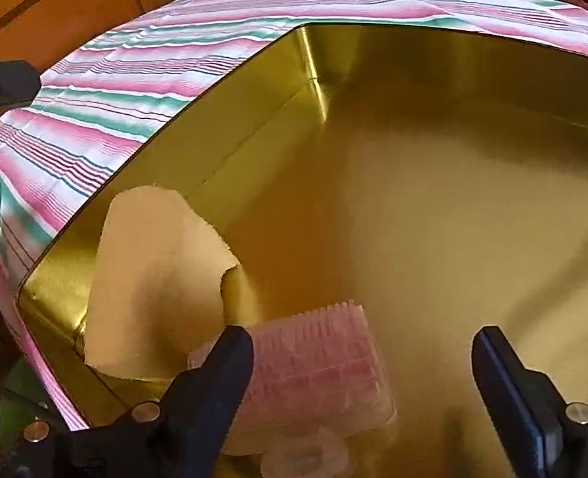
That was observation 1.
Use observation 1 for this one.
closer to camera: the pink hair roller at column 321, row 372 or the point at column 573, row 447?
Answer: the point at column 573, row 447
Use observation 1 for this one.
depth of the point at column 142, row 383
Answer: 181 mm
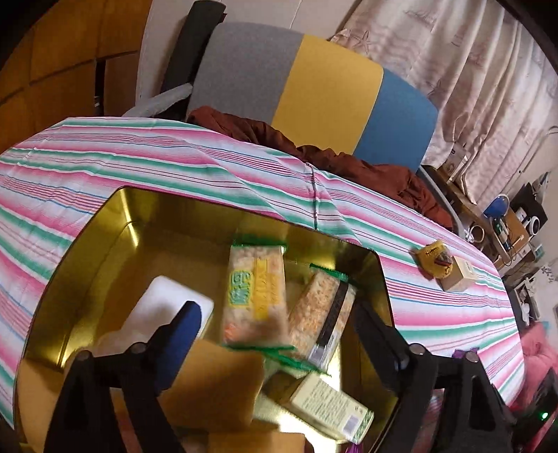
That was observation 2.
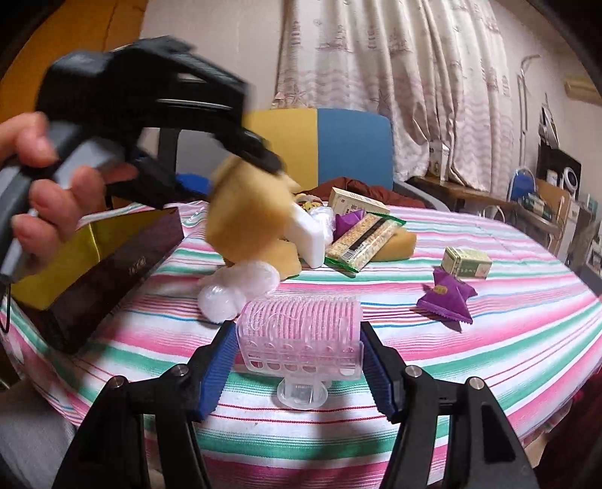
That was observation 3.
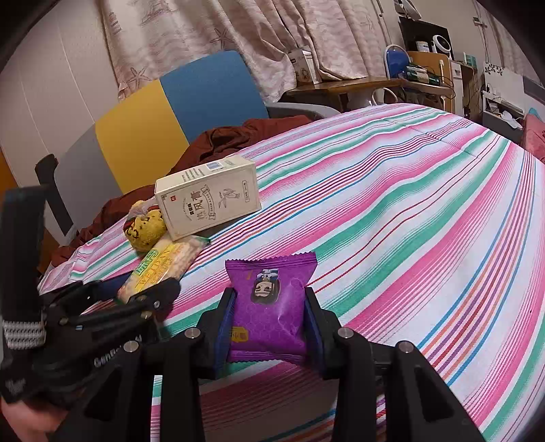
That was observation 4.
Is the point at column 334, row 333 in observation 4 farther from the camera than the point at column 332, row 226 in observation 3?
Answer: no
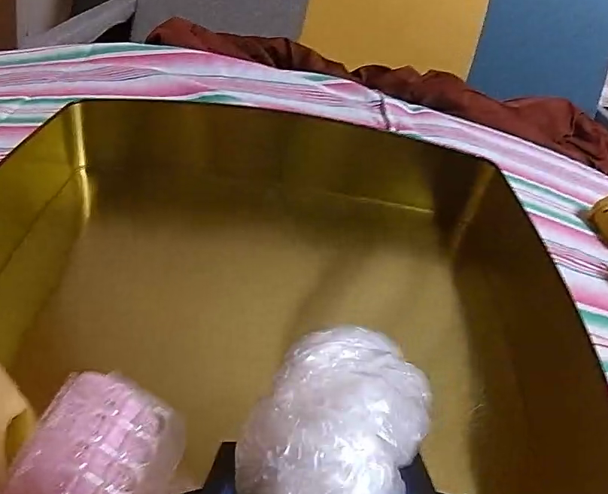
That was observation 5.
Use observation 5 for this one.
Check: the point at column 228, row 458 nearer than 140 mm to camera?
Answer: yes
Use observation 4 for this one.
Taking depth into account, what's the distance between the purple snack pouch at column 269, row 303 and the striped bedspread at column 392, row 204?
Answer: 135 mm
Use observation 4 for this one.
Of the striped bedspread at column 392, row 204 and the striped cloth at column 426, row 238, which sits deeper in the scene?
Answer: the striped bedspread
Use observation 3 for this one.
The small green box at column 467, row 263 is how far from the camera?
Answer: 231 mm
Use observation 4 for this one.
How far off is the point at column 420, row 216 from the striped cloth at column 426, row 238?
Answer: 24 mm
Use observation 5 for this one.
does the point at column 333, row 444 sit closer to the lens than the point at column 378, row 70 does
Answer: yes
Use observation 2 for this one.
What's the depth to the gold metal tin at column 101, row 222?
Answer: 151 mm
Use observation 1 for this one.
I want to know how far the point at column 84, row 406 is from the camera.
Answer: 129 mm
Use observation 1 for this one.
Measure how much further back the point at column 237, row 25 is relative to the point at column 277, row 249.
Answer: 259 mm
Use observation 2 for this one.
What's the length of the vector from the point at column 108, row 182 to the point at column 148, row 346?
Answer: 280 mm
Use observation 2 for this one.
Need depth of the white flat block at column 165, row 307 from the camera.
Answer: 142 mm
